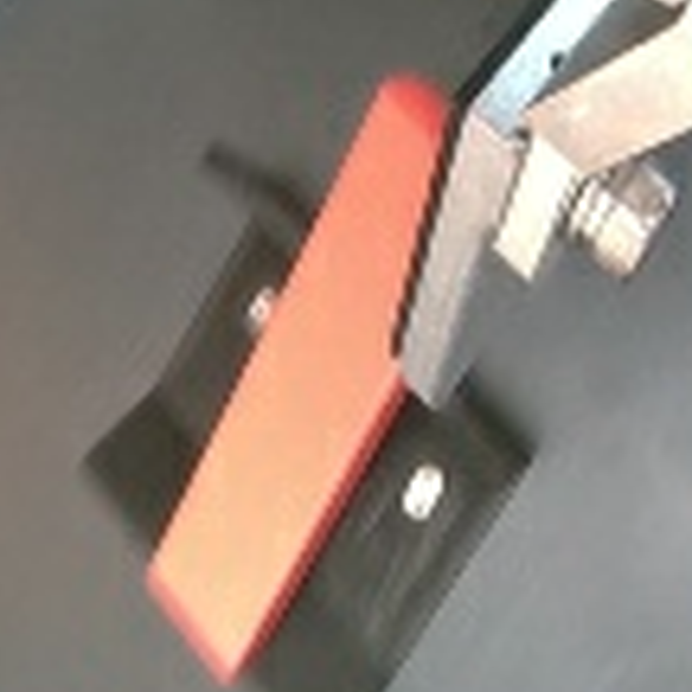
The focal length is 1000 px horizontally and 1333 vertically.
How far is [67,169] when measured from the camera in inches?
16.02

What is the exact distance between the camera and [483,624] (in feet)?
1.211

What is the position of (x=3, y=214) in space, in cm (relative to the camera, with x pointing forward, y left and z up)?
(41.4, 14.7, 4.2)

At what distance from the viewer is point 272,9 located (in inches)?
15.31

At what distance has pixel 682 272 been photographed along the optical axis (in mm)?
357

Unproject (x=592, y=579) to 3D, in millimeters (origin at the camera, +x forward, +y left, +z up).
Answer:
(361, -81, -59)

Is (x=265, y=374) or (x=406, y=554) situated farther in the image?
(x=406, y=554)

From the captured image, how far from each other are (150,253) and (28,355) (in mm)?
65

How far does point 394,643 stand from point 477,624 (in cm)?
2.9

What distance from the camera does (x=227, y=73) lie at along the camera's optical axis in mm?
392

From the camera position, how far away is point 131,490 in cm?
36.4

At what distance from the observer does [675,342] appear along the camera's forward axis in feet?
1.171

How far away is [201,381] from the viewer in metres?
0.386

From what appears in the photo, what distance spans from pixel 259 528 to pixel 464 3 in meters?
0.163

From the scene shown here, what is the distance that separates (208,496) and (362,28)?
0.483 ft

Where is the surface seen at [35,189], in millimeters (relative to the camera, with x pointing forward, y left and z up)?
(411, 132, 50)

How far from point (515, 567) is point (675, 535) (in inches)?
2.02

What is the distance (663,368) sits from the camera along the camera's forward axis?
1.173 ft

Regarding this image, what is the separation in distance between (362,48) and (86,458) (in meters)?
0.155

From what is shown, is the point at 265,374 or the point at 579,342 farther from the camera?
the point at 579,342
